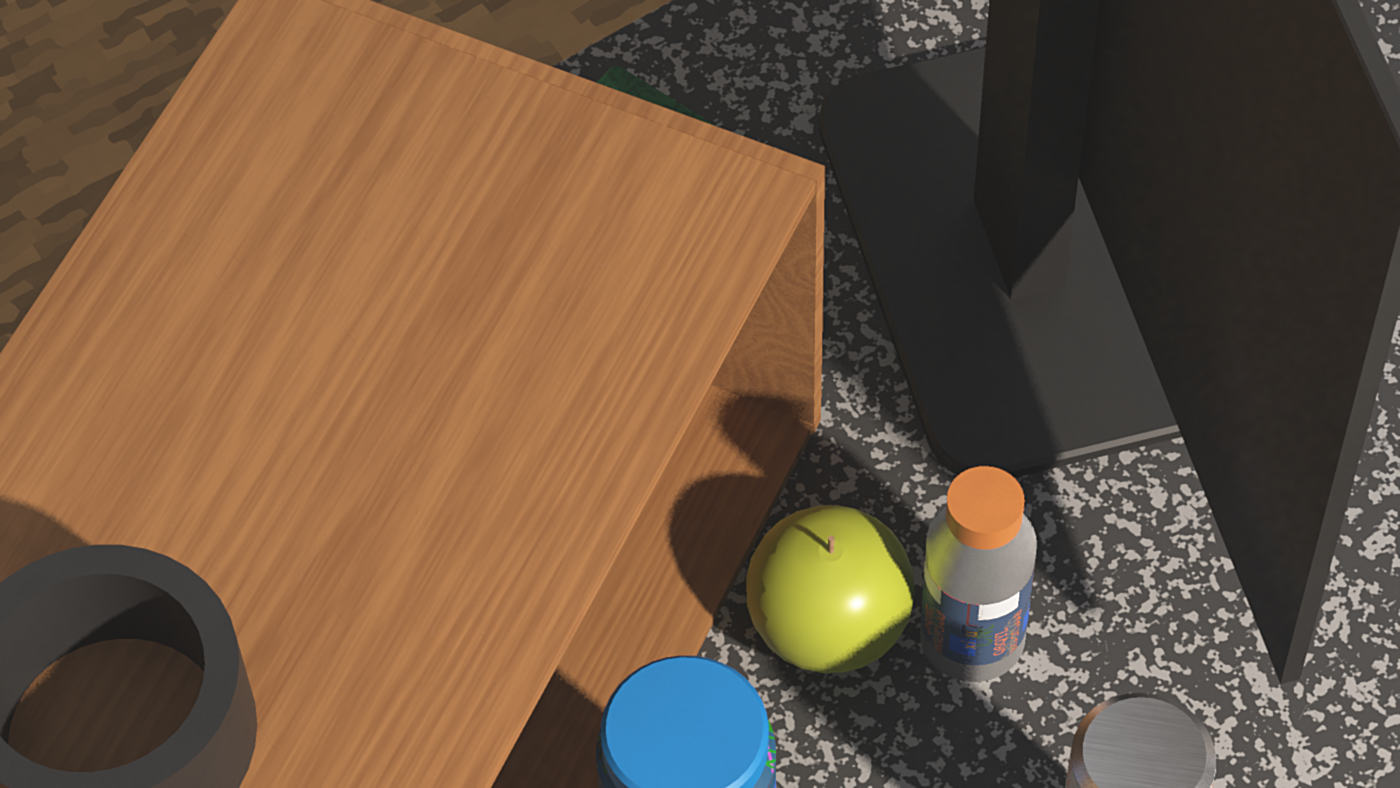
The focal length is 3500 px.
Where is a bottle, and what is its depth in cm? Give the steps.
Location: (978, 577)
Endpoints: (924, 568), (1032, 579)
Apparent size = sqrt((1032 - 924)^2 + (579 - 568)^2) = 109 px
Actual size ≈ 4.3 cm
Distance = focal length * actual size / apparent size = 3500 * 4.3 / 109 = 138.1 cm
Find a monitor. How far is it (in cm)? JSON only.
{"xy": [1200, 234], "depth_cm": 130.6}
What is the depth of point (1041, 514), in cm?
148.5
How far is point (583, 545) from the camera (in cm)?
126.7
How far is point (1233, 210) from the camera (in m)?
1.256
